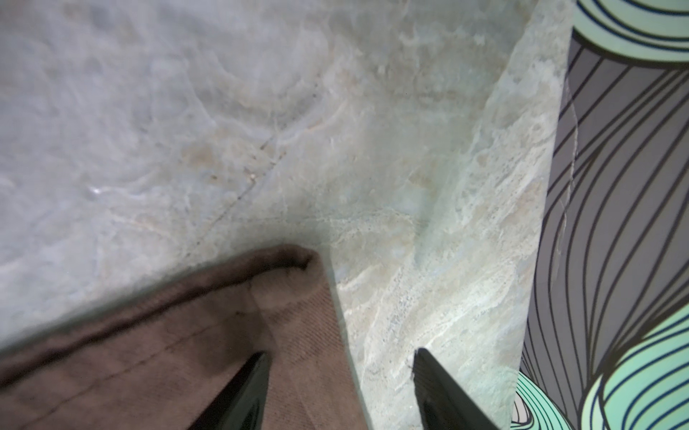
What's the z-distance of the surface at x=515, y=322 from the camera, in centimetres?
Around 20.9 centimetres.
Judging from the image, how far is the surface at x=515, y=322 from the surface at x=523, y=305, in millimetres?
I'd say 17 millimetres.
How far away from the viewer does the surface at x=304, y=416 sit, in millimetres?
I'd say 118 millimetres.
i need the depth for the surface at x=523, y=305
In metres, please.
Looks like 0.205 metres.
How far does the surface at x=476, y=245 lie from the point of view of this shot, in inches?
I'd estimate 5.5 inches.
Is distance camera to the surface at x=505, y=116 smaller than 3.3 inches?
No
